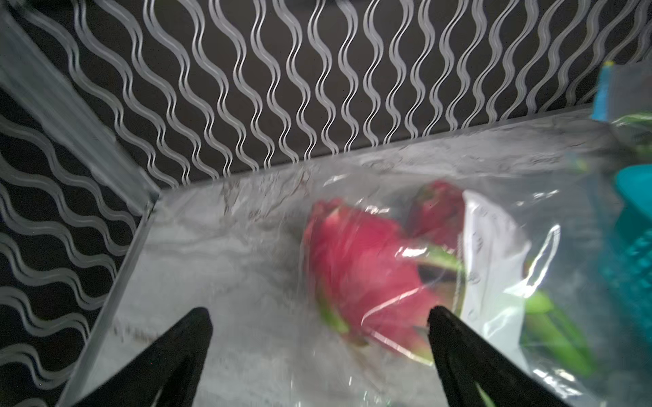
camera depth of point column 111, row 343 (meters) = 0.262
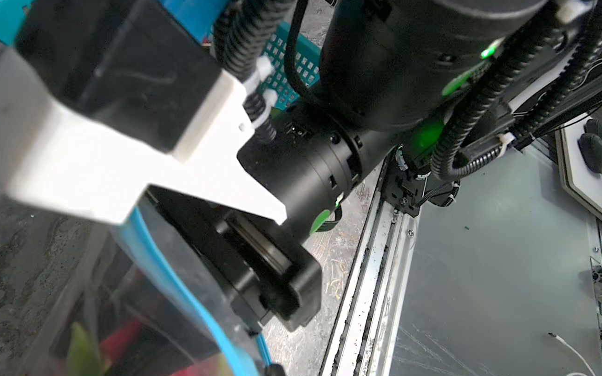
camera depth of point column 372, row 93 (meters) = 0.126
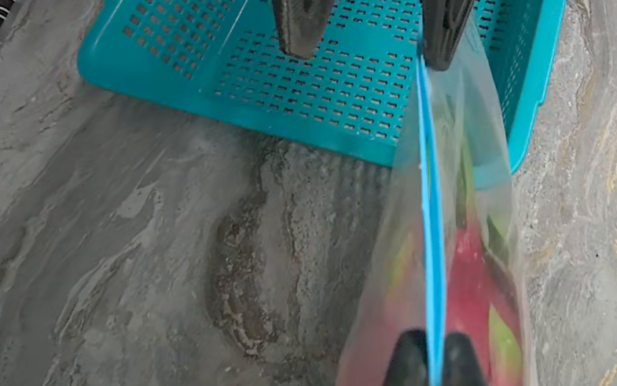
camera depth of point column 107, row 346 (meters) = 0.490
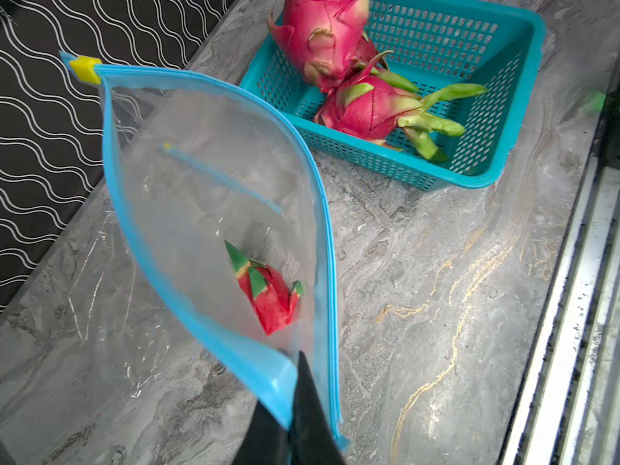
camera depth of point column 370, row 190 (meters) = 0.417
